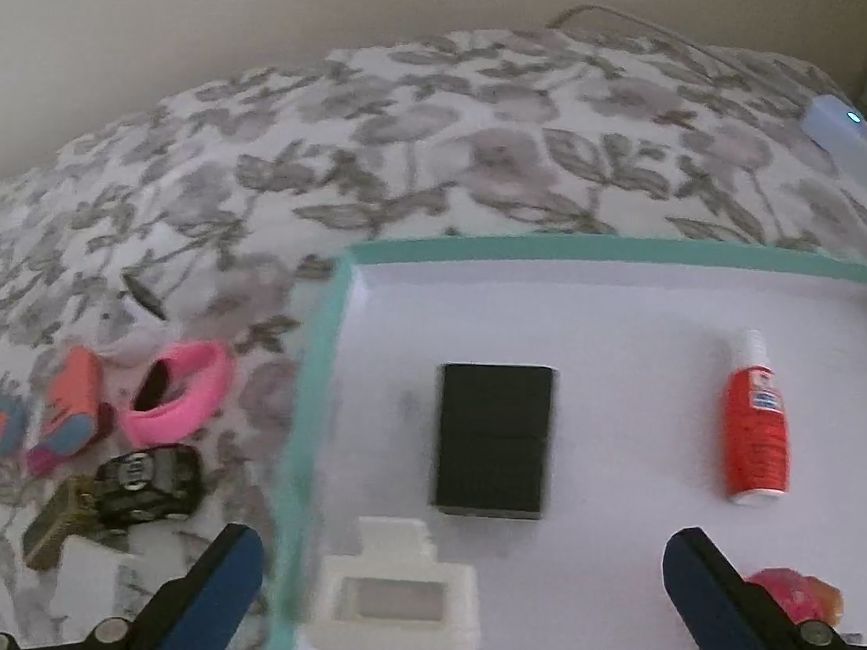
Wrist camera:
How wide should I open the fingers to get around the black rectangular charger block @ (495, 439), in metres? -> I'd say 0.037 metres.
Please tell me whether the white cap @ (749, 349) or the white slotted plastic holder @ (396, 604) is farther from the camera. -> The white cap is more distant.
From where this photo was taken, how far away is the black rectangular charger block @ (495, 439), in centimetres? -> It's roughly 16.0 centimetres from the lens.
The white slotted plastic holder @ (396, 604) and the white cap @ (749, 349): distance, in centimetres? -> Looks like 16.6 centimetres.
